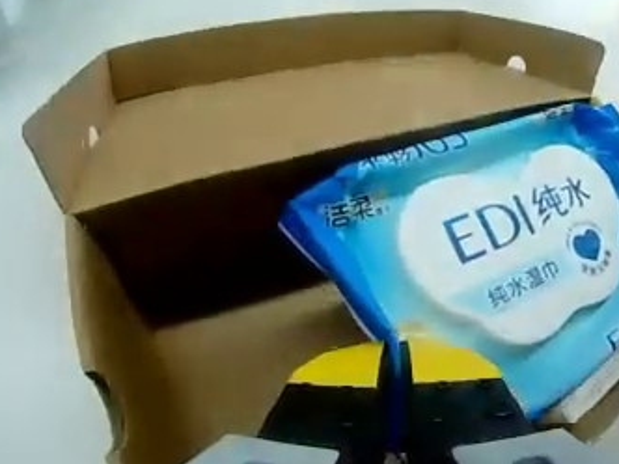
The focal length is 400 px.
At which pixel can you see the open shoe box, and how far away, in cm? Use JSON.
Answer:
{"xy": [159, 282], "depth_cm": 19.2}

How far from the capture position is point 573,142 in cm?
15.3

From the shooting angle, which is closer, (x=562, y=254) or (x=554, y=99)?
(x=562, y=254)

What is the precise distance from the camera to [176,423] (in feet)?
0.562

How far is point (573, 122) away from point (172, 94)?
252 millimetres

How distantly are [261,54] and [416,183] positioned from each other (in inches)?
7.35

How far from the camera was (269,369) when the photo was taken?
0.655 ft

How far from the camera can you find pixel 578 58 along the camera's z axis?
0.197 meters

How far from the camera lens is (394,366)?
0.113 m

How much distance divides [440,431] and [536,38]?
277 millimetres

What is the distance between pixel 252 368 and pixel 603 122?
22.1 centimetres

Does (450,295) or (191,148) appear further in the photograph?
(191,148)

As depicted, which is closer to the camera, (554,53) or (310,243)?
(310,243)

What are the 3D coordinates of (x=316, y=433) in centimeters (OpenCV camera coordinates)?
(-0.1, 4.1, 7.3)

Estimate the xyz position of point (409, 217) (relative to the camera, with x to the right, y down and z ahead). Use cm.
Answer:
(3.5, -0.5, 13.4)

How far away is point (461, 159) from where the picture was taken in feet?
0.470

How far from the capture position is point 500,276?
0.125 metres

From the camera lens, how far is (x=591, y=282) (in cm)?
12.8
